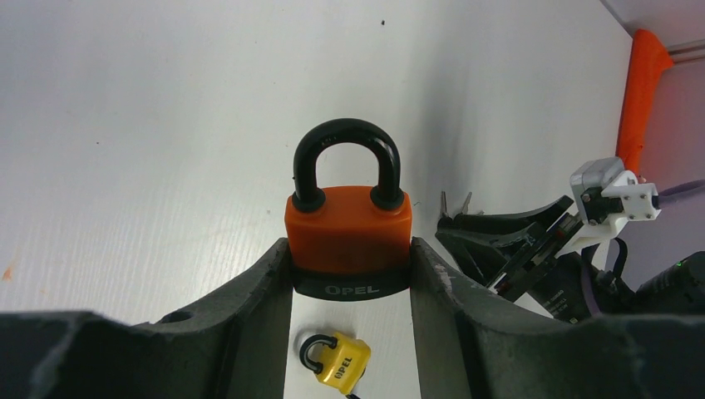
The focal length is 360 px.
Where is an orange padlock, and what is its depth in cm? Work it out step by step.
Position in the image: (349, 229)
Edge pixels: (285, 209), (411, 209)
Size in the image = 411 − 285 = 126 px
Physical size ≈ 4.4 cm
Depth = focal length × physical size / size in the image = 360 × 4.4 / 126 = 12.6 cm
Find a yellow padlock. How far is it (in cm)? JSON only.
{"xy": [337, 359], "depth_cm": 32.6}
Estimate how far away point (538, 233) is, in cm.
29.2
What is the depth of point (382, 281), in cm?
13.0
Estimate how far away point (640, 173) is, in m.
0.732
